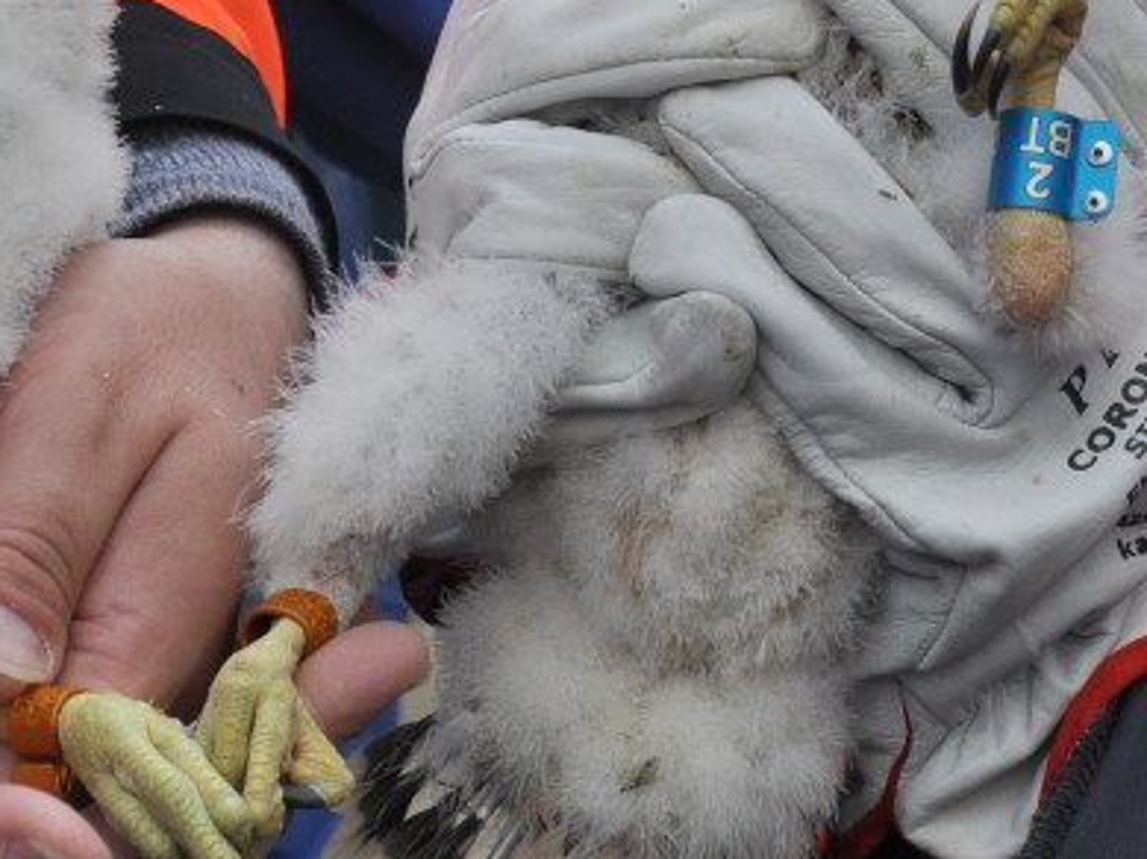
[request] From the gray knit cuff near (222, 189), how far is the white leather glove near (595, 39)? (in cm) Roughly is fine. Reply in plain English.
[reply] Around 12 centimeters.
